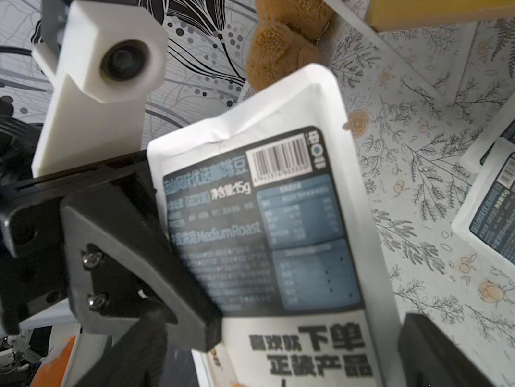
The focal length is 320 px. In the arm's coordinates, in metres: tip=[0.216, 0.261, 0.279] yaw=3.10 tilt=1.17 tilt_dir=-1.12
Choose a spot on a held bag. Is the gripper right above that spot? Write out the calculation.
Held bag: at (275, 233)
Where the gripper would land: (298, 331)
Error right in the picture ≈ 0.005 m, ignoring height (the point only appears left of the landing spot because of the viewpoint)
Error up in the picture ≈ 0.024 m
Picture right, in the arm's axes = (cos(yaw), sin(yaw)) = (cos(3.10), sin(3.10)) = (-0.999, 0.042)
Picture up, in the arm's axes = (-sin(yaw), cos(yaw)) = (-0.042, -0.999)
Move = error right × picture right + error up × picture up = 0.005 × (-0.999, 0.042) + 0.024 × (-0.042, -0.999) = (-0.006, -0.024) m
Goal = tip + move = (0.216, 0.261) + (-0.006, -0.024) = (0.210, 0.237) m
Length of the move = √((-0.006)² + (-0.024)²) = 0.025 m
Lined up (within 0.02 m)? 0.025 ≥ 0.02, so no
